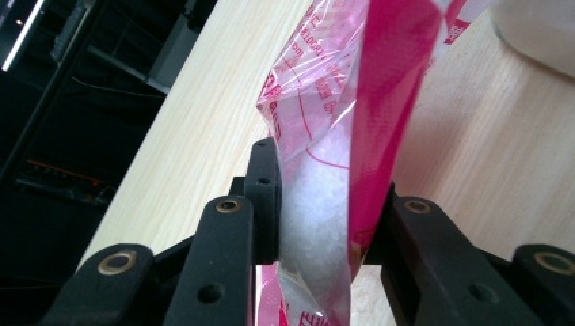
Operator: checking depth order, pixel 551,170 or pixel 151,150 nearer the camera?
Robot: The nearer one is pixel 551,170.
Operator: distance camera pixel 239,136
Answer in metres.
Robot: That's 0.289 meters.
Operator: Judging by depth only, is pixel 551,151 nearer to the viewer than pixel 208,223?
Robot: no
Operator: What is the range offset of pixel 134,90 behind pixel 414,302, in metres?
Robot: About 1.390 meters.
